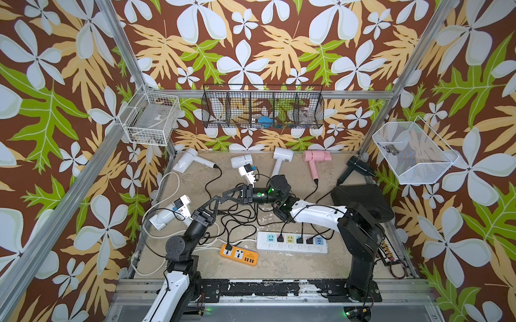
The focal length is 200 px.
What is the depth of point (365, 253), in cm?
48.4
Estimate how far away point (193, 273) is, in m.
0.619
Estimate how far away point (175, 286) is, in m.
0.549
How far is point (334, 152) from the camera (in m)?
1.242
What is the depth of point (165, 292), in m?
0.529
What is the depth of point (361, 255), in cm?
49.6
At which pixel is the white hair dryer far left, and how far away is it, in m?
(187, 157), 1.145 m
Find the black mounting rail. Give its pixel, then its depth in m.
(210, 291), 0.755 m
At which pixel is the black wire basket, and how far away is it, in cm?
(228, 105), 98.1 cm
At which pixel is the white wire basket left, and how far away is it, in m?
(149, 119), 0.865 m
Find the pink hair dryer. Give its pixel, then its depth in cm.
(311, 156), 113.6 cm
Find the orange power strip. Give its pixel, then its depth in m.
(241, 255), 0.816 m
